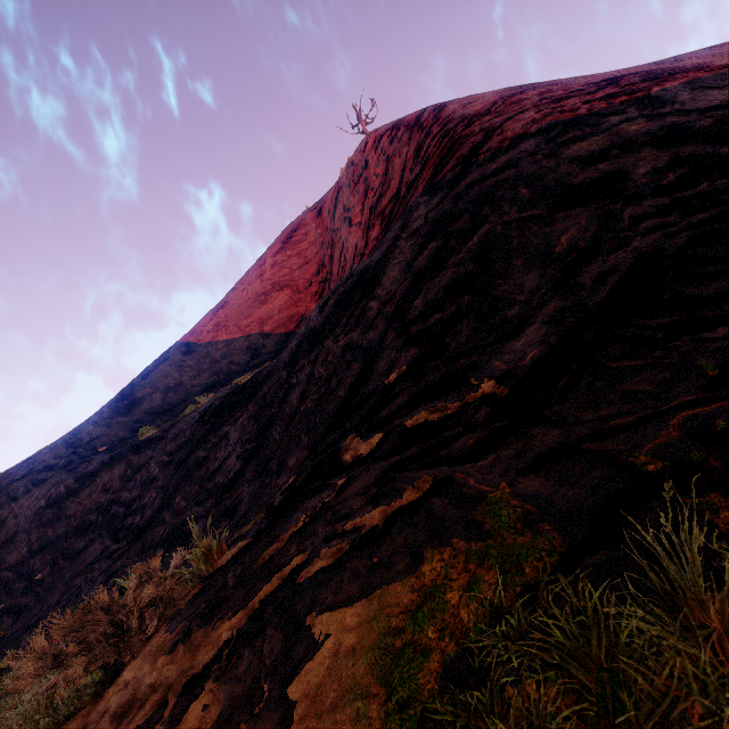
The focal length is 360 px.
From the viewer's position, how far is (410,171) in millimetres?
8273

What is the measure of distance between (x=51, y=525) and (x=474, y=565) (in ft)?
42.9

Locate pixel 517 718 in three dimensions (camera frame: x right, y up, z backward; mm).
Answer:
(357, -823, -849)

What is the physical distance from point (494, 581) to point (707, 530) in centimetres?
63

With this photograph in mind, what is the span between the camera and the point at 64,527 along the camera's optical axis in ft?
32.2

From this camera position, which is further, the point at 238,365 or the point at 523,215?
the point at 238,365

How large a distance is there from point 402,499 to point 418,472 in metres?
0.22

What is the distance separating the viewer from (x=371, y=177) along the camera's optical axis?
10.3 meters

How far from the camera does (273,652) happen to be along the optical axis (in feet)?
5.31

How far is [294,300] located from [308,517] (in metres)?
11.4

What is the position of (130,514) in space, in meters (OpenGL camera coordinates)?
(-5.56, -3.56, -8.66)

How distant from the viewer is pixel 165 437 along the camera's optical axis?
416 inches

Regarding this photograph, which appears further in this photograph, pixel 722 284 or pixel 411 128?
pixel 411 128

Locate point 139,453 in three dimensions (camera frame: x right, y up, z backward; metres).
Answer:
(-6.57, -2.61, -10.65)

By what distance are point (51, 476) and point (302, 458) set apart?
12.6 metres

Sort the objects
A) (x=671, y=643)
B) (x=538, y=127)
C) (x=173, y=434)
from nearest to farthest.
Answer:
(x=671, y=643) < (x=538, y=127) < (x=173, y=434)

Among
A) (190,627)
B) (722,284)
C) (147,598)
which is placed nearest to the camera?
(722,284)

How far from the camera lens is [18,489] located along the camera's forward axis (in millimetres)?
12328

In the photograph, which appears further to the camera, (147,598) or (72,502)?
(72,502)

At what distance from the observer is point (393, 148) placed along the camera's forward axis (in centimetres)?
964

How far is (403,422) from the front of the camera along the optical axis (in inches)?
114

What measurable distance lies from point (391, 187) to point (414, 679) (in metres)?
9.72

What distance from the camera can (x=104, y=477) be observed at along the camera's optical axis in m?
10.5
